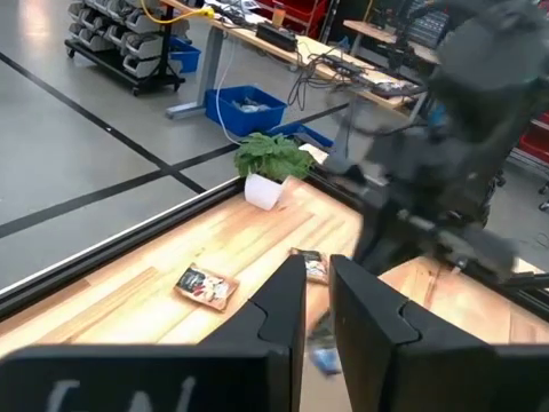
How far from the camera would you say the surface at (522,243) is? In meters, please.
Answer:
Approximately 2.72 m
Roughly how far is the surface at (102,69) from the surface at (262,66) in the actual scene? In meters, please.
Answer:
Approximately 1.67 m
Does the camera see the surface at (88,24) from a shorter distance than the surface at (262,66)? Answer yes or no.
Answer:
Yes
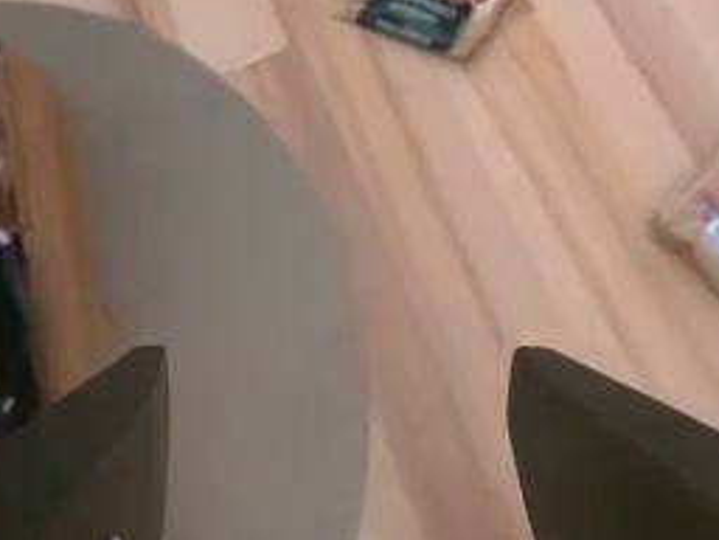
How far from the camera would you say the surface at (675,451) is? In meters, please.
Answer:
Approximately 0.08 m
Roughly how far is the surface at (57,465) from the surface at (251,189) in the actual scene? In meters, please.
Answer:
Approximately 0.30 m
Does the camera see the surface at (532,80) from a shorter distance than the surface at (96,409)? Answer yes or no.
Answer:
No
